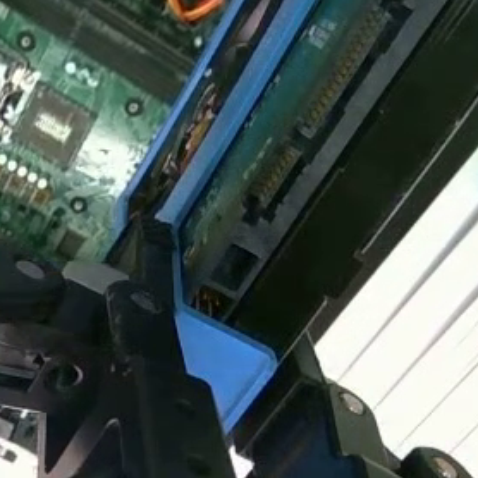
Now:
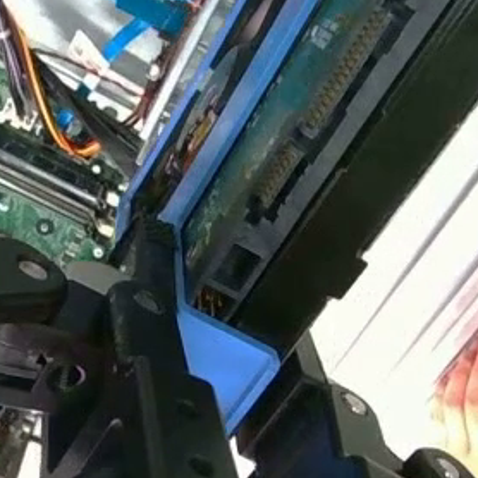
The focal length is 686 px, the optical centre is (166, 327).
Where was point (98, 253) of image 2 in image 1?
hidden
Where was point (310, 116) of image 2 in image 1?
moved
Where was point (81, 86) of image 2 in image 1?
out of view
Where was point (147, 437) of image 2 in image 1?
on the gripper
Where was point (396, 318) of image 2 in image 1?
out of view
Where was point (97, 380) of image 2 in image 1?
on the gripper
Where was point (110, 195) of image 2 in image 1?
hidden
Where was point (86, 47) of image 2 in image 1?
out of view
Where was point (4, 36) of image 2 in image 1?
out of view
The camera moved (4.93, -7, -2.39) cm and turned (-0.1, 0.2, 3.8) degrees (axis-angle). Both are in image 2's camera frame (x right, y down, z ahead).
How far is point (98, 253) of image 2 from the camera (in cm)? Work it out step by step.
Match in image 1: hidden, so can't triangulate
Depth ≈ 45.4 cm
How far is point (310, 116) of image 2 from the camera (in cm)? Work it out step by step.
Match in image 1: it moved, so can't triangulate
Depth ≈ 11.2 cm
